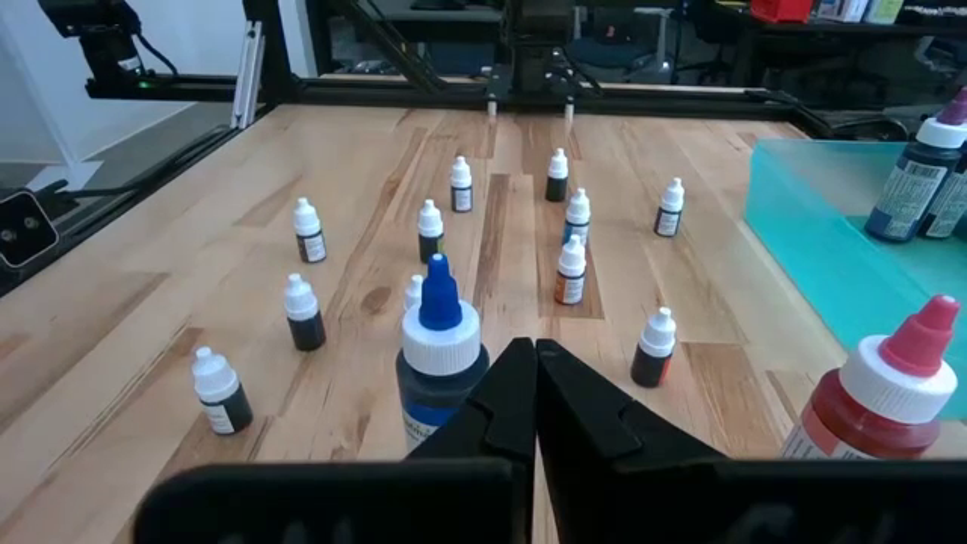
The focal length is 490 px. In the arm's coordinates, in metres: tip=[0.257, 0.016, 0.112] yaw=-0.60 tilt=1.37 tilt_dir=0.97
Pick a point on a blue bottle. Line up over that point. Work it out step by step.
Blue bottle: at (438, 355)
Spot straight below the gripper: below the image
Gap right in the image ~ -0.029 m
Gap up in the image ~ 0.042 m
Image right, in the arm's axes = (cos(yaw), sin(yaw)) = (cos(-0.60), sin(-0.60)) = (0.825, -0.565)
Image up, in the arm's axes = (-sin(yaw), cos(yaw)) = (0.565, 0.825)
Move = gap right * image right + gap up * image up = -0.029 * (0.825, -0.565) + 0.042 * (0.565, 0.825) = (0.000, 0.051) m
Goal = tip + move = (0.257, 0.016) + (0.000, 0.051) = (0.257, 0.067) m
Distance to move = sqrt(0.000**2 + 0.051**2) = 0.051 m
Lined up before the move (within 0.02 m)? 0.051 >= 0.02, so no
